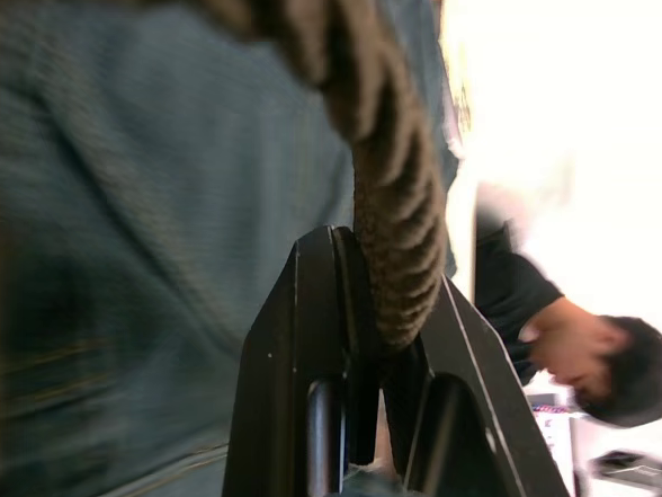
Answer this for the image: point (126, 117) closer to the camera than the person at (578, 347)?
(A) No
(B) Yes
B
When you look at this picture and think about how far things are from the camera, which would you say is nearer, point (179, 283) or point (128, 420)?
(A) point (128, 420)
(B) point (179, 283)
A
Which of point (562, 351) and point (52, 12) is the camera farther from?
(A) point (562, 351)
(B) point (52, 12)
A
